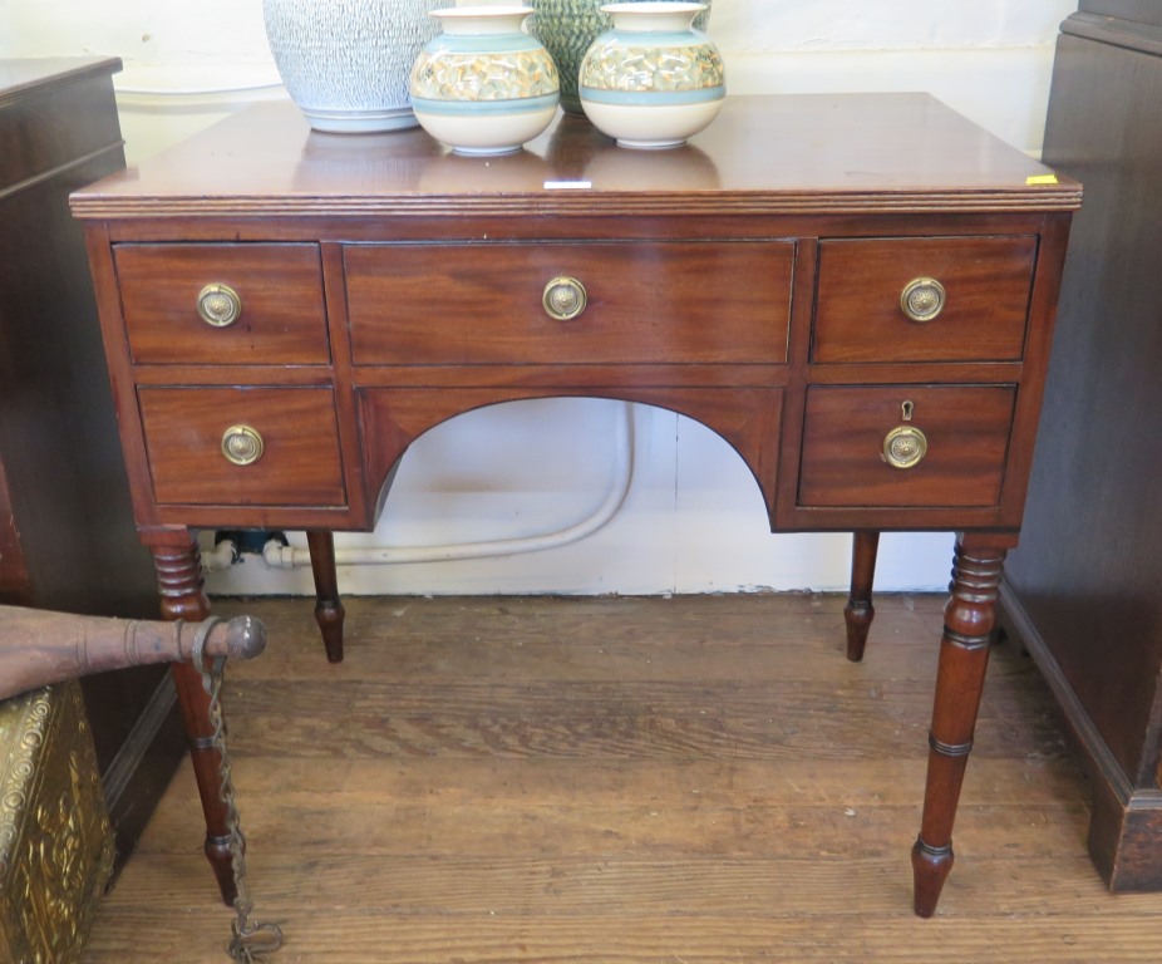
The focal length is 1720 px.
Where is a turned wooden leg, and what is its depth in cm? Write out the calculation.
Pixel: (954, 708)
Opposite edges: (924, 915), (984, 539)
Apparent size = √((984 - 924)² + (915 - 539)²) = 381 px
True size ≈ 39.3 cm
Distance from the camera = focal length · true size / apparent size = 1720 · 39.3 / 381 = 177.4 cm
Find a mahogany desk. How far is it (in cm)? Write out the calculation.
Pixel: (592, 298)
Opposite edges: (103, 320), (1044, 350)
Apparent size = √((1044 - 103)² + (350 - 320)²) = 941 px
True size ≈ 89.0 cm
Distance from the camera = focal length · true size / apparent size = 1720 · 89.0 / 941 = 162.7 cm
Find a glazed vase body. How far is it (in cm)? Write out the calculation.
Pixel: (485, 80)
Opposite edges: (478, 6), (490, 153)
Apparent size = √((490 - 478)² + (153 - 6)²) = 147 px
True size ≈ 14.4 cm
Distance from the camera = focal length · true size / apparent size = 1720 · 14.4 / 147 = 168.5 cm
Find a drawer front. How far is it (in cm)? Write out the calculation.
Pixel: (612, 313)
Opposite edges: (349, 305), (789, 301)
Apparent size = √((789 - 349)² + (305 - 301)²) = 440 px
True size ≈ 41.2 cm
Distance from the camera = focal length · true size / apparent size = 1720 · 41.2 / 440 = 161.1 cm
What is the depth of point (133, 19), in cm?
217.5
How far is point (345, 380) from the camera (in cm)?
164.5
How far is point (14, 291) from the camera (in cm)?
177.1
